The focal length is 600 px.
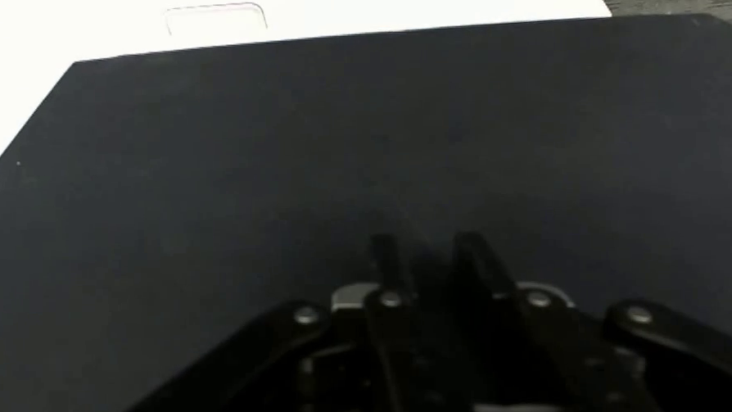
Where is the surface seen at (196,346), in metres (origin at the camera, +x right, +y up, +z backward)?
(-0.046, -0.038, -0.159)

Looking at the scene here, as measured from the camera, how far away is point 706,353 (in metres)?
0.11

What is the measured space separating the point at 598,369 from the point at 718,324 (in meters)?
0.08

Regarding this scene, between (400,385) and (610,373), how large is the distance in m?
0.04

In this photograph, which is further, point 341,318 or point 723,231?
point 723,231

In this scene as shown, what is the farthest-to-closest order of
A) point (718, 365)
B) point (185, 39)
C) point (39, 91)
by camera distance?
point (185, 39) → point (39, 91) → point (718, 365)

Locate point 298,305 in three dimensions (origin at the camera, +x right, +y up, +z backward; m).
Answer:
(-0.014, -0.020, -0.121)

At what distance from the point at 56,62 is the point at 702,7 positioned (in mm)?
1287

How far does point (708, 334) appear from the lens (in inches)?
4.73

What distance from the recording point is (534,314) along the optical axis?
0.12 metres

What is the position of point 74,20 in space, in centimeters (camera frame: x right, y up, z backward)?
(-33.5, 21.4, -67.3)

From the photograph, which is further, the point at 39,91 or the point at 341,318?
the point at 39,91

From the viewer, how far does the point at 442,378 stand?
0.313 ft

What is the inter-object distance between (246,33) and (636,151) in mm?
479

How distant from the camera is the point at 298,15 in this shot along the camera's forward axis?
0.63 meters

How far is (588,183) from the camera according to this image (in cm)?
20.2

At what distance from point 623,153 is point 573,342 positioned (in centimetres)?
12.3

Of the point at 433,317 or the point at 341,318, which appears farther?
the point at 433,317

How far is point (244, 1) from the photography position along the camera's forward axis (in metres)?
0.67

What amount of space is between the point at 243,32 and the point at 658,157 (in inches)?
19.20

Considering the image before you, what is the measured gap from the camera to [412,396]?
91mm

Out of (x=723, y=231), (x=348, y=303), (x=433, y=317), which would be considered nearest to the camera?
(x=348, y=303)

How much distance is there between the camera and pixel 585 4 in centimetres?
60.2
